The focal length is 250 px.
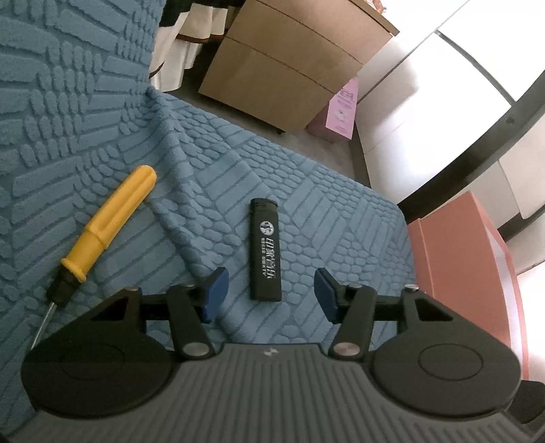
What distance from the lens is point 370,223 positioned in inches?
11.65

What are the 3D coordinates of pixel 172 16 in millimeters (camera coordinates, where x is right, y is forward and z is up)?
(-126, 235, 250)

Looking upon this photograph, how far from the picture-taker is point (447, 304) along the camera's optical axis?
0.782 ft

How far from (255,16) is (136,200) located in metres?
0.688

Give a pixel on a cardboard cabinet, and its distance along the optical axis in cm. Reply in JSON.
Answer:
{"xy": [290, 68], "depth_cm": 72.2}

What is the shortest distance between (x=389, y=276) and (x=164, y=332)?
0.793 feet

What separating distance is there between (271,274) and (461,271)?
23.6cm

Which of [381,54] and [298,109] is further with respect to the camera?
[381,54]

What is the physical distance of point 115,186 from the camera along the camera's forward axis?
0.167m

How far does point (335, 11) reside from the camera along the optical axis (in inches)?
21.01

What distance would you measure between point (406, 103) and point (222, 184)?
3.495 ft

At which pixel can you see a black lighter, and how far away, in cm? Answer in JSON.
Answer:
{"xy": [265, 248], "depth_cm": 20.0}

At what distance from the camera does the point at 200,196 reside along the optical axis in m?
0.200

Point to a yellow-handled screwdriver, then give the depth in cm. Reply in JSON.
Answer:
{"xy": [102, 224], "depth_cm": 13.6}

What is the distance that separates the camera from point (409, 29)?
84.2 centimetres

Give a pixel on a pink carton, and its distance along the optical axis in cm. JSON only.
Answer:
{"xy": [340, 109], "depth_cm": 104.0}

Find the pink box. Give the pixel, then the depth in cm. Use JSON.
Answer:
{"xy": [467, 266], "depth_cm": 23.4}

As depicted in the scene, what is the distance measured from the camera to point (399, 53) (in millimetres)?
972

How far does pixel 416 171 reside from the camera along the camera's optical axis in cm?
81.1

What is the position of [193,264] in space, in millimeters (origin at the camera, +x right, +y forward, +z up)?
(-54, 170, -36)

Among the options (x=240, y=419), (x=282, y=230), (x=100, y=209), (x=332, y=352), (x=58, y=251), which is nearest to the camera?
(x=240, y=419)

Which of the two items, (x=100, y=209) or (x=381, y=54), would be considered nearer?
(x=100, y=209)
